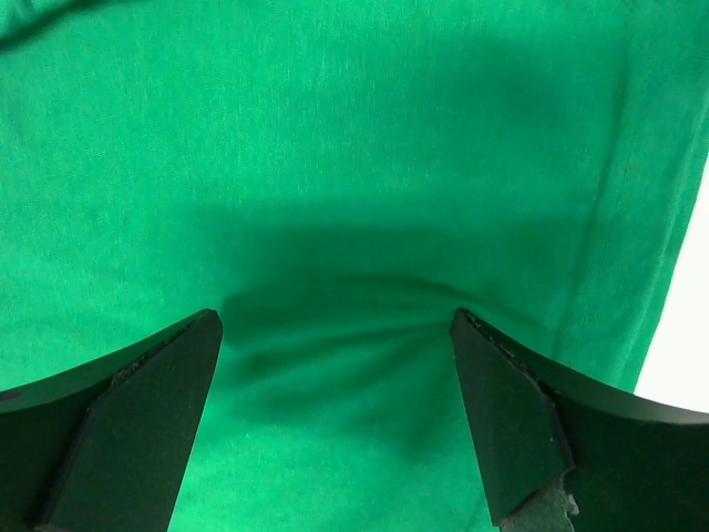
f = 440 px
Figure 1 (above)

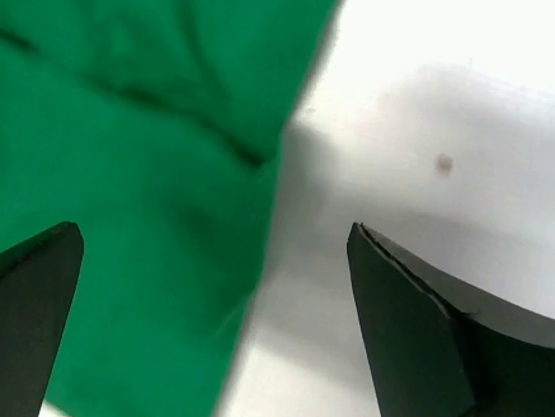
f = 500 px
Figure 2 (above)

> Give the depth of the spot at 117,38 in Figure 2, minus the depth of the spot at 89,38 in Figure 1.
8.4 cm.
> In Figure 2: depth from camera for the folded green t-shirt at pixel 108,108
Roughly 22.2 cm.
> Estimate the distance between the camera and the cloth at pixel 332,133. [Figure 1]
Roughly 12.8 cm.
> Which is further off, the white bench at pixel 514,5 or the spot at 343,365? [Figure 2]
The spot at 343,365.
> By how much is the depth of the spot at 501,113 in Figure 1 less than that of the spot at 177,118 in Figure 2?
9.2 cm.
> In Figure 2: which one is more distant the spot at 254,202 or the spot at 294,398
The spot at 294,398.
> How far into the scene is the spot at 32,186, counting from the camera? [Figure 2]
Roughly 24.8 cm.
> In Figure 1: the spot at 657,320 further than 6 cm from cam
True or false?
True.
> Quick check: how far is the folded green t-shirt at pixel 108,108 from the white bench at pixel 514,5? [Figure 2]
Roughly 16.9 cm.
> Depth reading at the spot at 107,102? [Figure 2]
Roughly 22.1 cm.
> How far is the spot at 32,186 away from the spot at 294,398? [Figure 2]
Roughly 16.9 cm.
